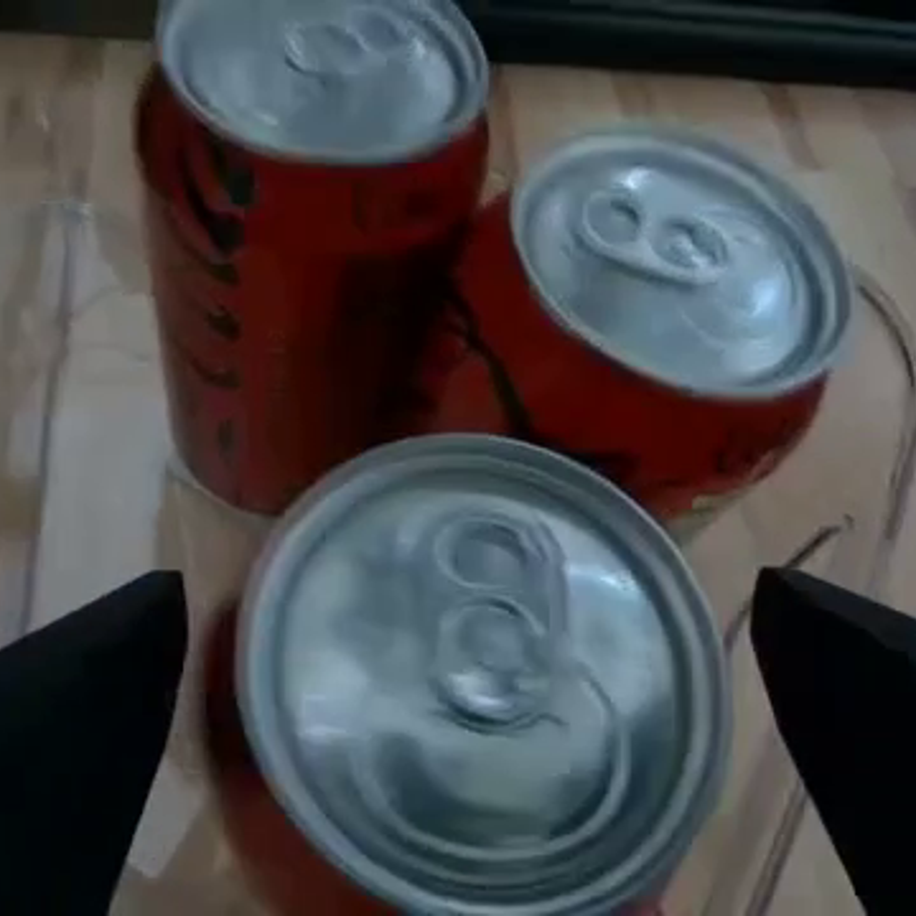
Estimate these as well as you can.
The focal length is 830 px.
What is the Euclidean distance from the gripper fingertips to the red cola can at pixel <466, 685>, in centimeters? Leave out the unit.
=> 1.9
